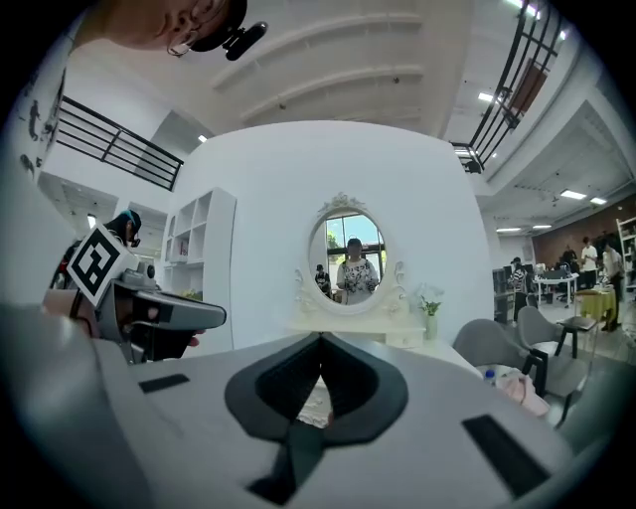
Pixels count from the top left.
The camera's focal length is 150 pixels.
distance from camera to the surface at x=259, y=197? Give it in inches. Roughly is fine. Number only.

44

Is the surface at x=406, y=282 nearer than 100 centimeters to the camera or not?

Yes.

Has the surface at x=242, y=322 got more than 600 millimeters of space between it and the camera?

Yes.

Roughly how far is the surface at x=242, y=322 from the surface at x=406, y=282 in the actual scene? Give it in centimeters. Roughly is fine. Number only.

116

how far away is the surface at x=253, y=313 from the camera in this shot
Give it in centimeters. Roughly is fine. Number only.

101

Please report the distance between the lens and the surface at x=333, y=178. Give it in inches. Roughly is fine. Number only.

37

